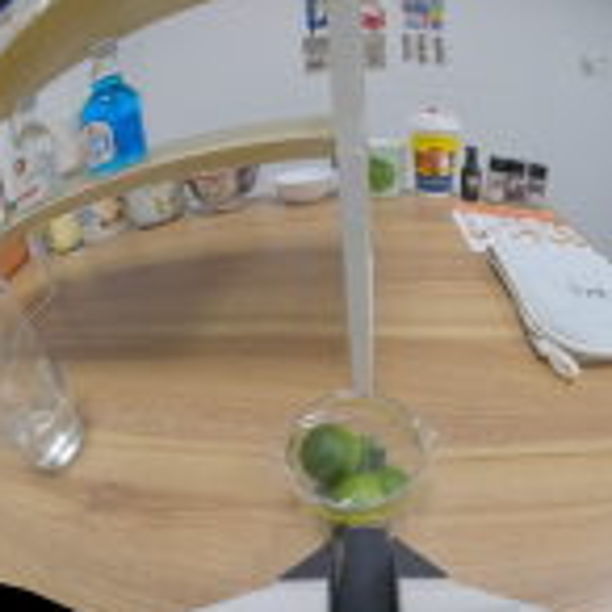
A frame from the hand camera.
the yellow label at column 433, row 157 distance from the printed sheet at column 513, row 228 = 17 cm
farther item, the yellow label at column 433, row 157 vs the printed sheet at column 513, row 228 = The yellow label
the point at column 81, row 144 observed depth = 17 cm
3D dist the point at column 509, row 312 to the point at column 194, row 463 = 28 cm
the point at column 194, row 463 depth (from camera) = 20 cm
